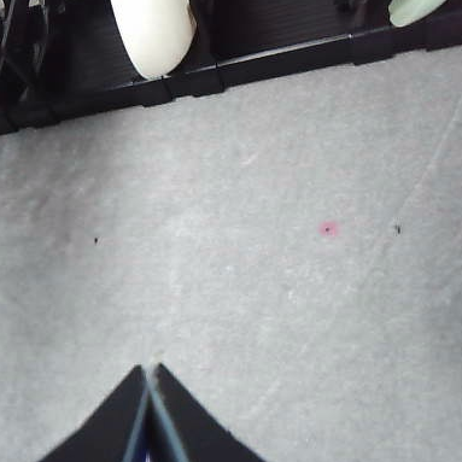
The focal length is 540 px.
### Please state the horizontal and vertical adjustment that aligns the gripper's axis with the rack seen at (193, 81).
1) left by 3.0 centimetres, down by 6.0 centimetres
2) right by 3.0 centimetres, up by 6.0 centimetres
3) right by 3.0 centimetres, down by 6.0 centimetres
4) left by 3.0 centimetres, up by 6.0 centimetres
2) right by 3.0 centimetres, up by 6.0 centimetres

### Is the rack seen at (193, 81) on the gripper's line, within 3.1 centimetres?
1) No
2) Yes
1) No

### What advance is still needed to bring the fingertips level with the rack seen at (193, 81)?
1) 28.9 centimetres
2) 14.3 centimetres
1) 28.9 centimetres

